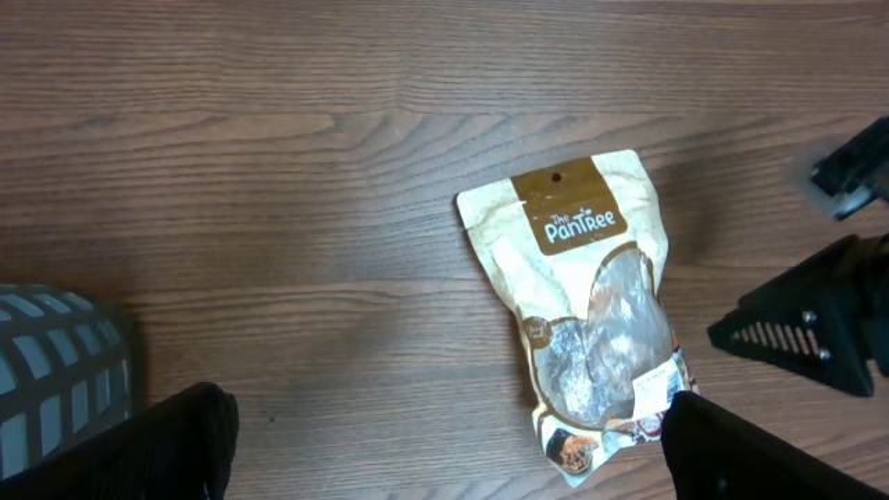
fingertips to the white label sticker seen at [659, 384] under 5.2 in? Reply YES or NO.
NO
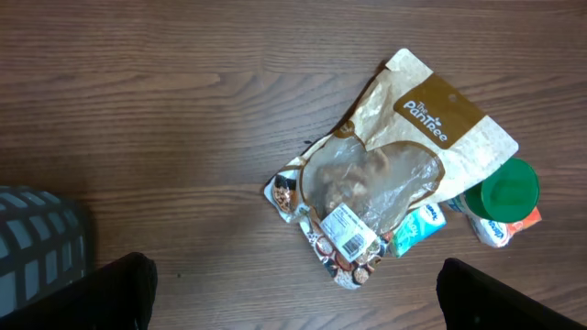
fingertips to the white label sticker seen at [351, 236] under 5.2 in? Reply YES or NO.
NO
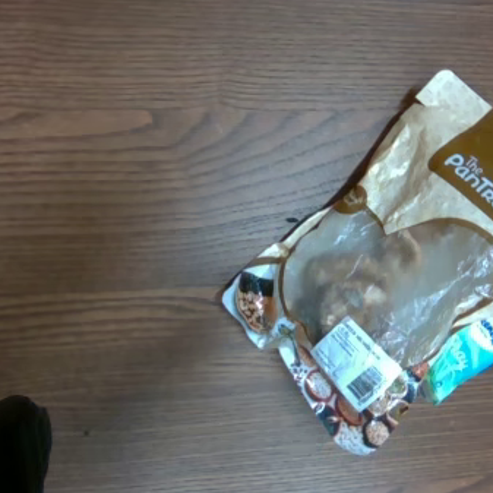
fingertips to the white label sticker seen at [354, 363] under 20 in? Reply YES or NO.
YES
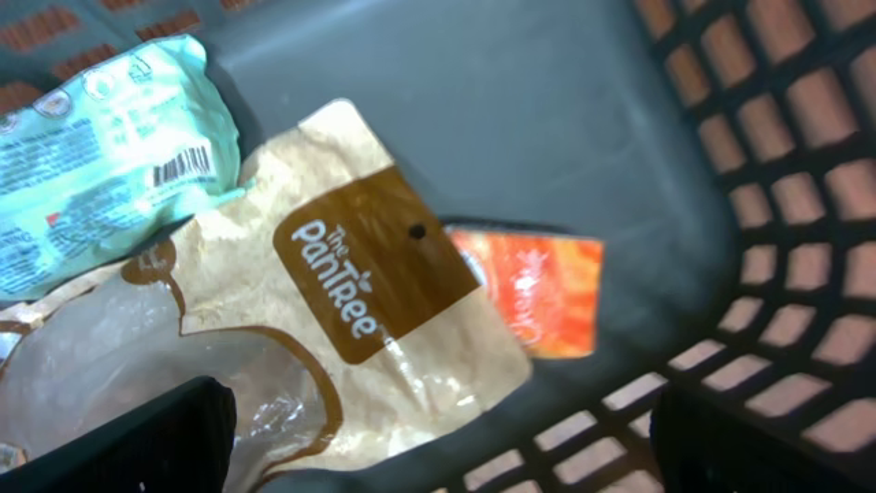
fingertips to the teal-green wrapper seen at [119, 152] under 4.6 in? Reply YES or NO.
NO
